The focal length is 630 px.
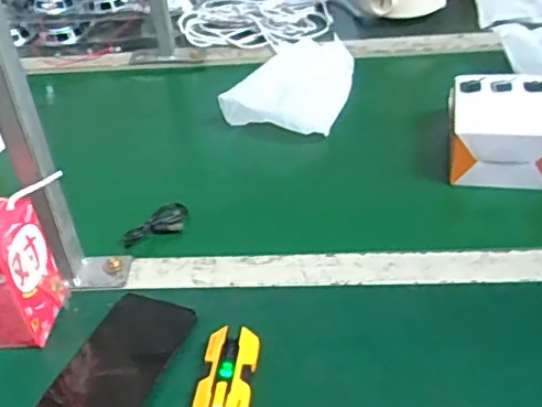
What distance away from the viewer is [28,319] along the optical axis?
0.486 meters

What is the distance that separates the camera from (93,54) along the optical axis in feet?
3.140

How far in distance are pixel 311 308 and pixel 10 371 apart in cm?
24.9

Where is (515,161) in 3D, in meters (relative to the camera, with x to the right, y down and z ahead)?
(0.242, -0.041, 0.628)

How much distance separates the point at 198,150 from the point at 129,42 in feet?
0.652

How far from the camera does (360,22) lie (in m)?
1.014

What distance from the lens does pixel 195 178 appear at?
1040mm

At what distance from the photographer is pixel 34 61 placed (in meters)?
0.962

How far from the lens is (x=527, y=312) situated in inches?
19.29

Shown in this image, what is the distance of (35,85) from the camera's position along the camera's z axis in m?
1.069

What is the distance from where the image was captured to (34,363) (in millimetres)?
493

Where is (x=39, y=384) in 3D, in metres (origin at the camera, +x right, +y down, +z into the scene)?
(-0.179, 0.139, 0.474)

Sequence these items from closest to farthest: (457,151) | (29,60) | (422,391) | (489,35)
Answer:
(422,391)
(457,151)
(489,35)
(29,60)

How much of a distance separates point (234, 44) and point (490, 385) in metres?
0.639

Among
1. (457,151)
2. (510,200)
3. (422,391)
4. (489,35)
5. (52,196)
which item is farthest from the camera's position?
(489,35)

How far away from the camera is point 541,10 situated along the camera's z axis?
0.911m

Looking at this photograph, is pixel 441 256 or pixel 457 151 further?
pixel 457 151

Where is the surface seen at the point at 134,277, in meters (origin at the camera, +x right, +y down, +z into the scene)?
(-0.123, 0.067, 0.559)

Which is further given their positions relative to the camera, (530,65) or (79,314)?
(530,65)

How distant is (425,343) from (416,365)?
0.021 metres

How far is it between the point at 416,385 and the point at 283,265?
0.527 feet

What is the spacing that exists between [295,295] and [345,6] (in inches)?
24.99

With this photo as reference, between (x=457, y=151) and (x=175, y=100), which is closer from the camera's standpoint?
(x=457, y=151)
